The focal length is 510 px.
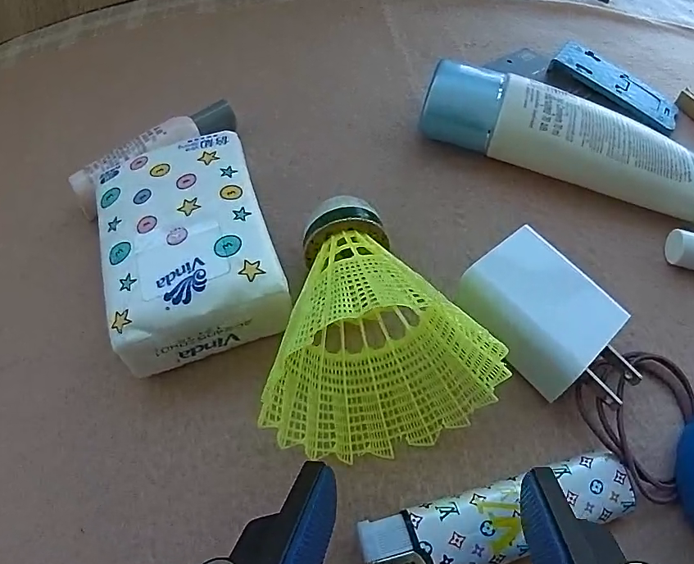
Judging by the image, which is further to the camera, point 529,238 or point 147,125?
point 147,125

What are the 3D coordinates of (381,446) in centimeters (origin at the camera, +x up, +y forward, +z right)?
(-4.7, 14.0, 0.9)

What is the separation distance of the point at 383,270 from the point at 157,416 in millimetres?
84

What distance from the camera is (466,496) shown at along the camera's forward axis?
125 millimetres

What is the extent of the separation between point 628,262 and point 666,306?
0.023 metres

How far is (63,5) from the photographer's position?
279mm

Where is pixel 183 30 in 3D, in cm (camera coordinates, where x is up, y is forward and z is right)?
(14.9, 26.3, -10.1)

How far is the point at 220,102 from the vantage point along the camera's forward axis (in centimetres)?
19.7

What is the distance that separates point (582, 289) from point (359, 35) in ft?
0.622

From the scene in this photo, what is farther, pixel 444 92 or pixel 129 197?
pixel 444 92

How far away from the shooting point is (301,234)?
0.181 metres

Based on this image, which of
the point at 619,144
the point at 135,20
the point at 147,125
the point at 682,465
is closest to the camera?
the point at 682,465

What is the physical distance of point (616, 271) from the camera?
0.175 metres

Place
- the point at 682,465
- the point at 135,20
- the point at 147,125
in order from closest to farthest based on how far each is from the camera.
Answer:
the point at 682,465
the point at 147,125
the point at 135,20

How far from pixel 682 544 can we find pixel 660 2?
0.444m

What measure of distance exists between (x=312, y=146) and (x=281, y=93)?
42 mm

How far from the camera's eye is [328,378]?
0.470ft

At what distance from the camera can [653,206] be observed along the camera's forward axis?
0.598 feet

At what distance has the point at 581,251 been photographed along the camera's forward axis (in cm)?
17.9

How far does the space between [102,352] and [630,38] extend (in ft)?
1.179

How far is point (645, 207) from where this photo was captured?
0.609 ft

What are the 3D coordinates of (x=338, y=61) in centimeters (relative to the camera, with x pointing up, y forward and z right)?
(11.2, 23.9, -0.7)

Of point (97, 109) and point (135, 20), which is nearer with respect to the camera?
point (97, 109)
